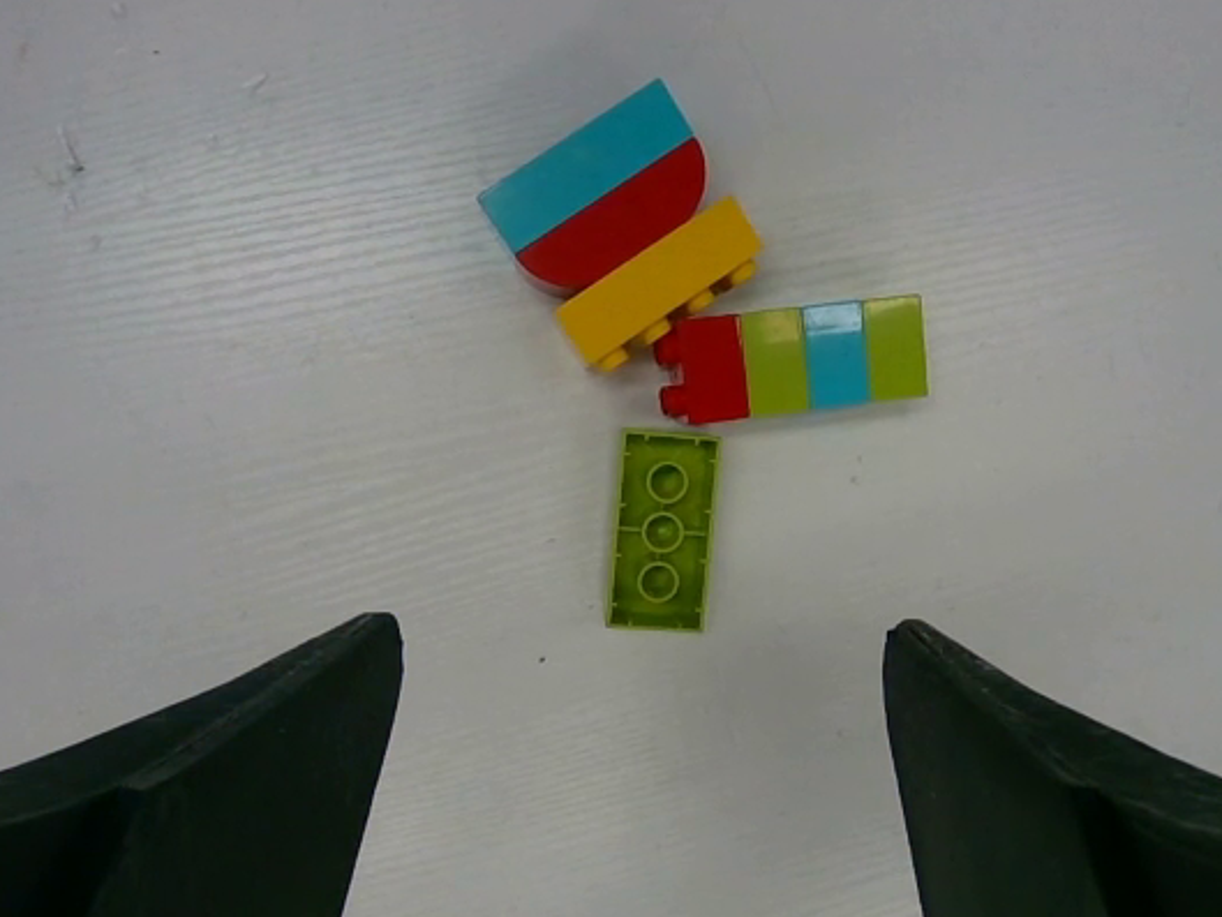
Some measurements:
- Of two statements, 'the narrow green brick @ (x=895, y=317) is left of the centre' and 'the narrow green brick @ (x=895, y=317) is right of the centre', which is false, the first or the second?
A: the second B: the first
- B: the first
- From the viewpoint of someone facing the lens, which side is the narrow green brick @ (x=895, y=317) on when compared to the yellow brick @ (x=680, y=271), left or right?
A: right B: left
- B: left
